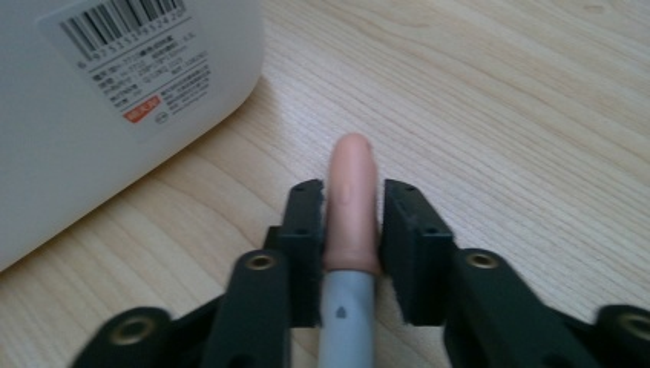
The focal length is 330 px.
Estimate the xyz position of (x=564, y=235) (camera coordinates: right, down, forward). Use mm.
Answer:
(81, 17, 112)

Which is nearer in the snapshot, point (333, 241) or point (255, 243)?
point (333, 241)

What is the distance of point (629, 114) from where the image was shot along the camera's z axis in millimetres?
134

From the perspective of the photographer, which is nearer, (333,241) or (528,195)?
(333,241)

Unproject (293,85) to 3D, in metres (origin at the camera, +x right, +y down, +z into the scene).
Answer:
(-0.013, -0.041, 0.139)

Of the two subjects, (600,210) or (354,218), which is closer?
(354,218)

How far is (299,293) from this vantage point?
2.86 inches

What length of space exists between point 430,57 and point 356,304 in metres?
0.11

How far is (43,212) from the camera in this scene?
93mm

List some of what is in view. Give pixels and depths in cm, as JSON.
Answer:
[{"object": "marker", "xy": [351, 190], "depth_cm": 9.1}]

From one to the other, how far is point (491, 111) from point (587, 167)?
0.132 ft

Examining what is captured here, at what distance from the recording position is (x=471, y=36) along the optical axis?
0.497 feet

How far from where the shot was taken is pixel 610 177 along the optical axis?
121 millimetres

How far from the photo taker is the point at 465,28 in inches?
6.05

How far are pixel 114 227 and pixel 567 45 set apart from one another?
201 mm

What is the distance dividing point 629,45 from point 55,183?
227mm

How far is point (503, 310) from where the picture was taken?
5.3 cm

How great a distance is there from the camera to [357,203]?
0.09 metres
